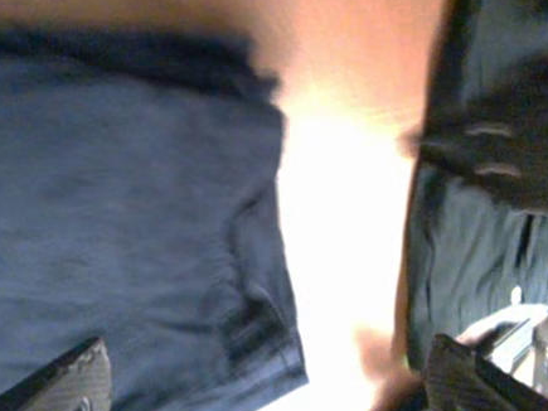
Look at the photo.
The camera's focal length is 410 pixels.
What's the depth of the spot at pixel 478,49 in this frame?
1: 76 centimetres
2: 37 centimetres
2
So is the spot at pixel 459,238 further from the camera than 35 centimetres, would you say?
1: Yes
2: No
1
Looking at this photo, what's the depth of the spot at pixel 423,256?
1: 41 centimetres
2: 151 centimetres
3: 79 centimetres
1
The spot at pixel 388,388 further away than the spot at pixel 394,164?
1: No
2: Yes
2
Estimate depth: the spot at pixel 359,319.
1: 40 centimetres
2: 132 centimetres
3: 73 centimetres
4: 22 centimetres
1
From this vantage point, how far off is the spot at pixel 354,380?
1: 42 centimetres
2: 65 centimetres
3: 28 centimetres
1
